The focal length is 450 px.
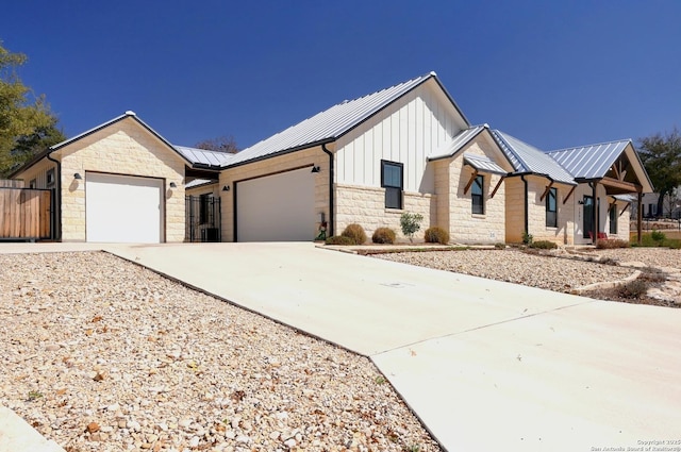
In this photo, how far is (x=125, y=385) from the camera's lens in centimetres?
346

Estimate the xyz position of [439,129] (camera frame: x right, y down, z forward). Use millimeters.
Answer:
(3908, -3803, 17750)

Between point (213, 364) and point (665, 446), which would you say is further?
point (213, 364)

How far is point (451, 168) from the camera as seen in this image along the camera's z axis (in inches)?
658

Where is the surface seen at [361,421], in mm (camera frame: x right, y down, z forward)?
(147, 1385, 3197)

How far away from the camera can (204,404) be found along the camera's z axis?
3275mm

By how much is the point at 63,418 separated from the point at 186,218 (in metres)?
18.5

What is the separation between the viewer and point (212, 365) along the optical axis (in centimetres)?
394

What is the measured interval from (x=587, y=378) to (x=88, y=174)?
1556cm

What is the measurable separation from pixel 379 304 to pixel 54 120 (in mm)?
41108

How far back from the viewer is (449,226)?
1672 cm

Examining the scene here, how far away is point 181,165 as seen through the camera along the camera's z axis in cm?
1703

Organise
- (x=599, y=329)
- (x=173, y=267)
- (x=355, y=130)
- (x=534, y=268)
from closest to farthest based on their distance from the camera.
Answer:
(x=599, y=329) < (x=173, y=267) < (x=534, y=268) < (x=355, y=130)

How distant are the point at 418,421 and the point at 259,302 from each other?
3305mm

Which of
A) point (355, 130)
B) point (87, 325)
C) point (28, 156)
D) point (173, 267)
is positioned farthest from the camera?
point (28, 156)

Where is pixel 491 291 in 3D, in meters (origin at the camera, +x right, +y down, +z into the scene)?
(2.53, 1.11, 7.59)

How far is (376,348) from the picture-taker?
4.55 m

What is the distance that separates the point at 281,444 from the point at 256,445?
0.15 meters

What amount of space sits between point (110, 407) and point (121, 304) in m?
2.61

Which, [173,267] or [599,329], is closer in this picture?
[599,329]

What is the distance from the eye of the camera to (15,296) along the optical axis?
18.5 feet

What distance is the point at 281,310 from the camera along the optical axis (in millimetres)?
5770

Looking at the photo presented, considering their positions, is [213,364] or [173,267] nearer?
[213,364]
